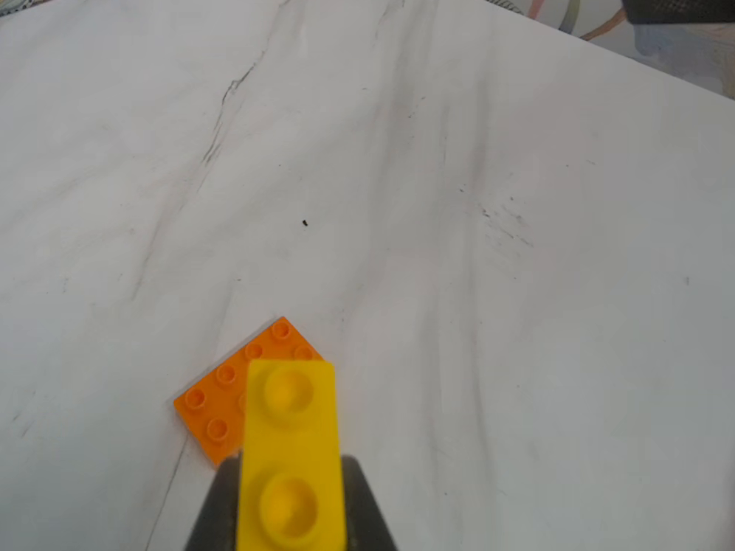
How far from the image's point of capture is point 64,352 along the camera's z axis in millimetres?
222

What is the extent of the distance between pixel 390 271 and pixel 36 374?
183 millimetres

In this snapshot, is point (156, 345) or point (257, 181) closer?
point (156, 345)

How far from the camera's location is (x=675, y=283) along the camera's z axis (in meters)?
0.31

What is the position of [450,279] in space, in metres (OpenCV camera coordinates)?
(0.043, 0.000, 0.286)

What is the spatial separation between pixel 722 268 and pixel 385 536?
0.33 m

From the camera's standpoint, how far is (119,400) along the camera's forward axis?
215 mm

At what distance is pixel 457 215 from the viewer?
0.32m

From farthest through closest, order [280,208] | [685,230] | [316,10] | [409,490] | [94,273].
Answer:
[316,10]
[685,230]
[280,208]
[94,273]
[409,490]

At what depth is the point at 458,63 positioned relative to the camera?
16.73 inches

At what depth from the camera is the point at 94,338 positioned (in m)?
0.23

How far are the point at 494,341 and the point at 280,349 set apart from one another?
109 mm

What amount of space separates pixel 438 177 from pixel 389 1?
0.25 metres

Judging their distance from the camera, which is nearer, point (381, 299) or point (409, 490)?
point (409, 490)

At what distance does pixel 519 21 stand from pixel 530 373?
36.4 cm

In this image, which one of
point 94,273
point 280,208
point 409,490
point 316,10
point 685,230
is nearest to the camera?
point 409,490

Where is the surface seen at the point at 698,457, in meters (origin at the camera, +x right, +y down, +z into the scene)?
(0.140, 0.071, 0.254)

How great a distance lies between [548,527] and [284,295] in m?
0.14

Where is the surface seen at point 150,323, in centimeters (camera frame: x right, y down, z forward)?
(-10.9, 2.2, 23.8)

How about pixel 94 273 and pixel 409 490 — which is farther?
pixel 94 273

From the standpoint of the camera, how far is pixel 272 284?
26.4 centimetres

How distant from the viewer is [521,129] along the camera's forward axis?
0.38 m

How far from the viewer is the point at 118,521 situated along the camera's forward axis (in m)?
0.19
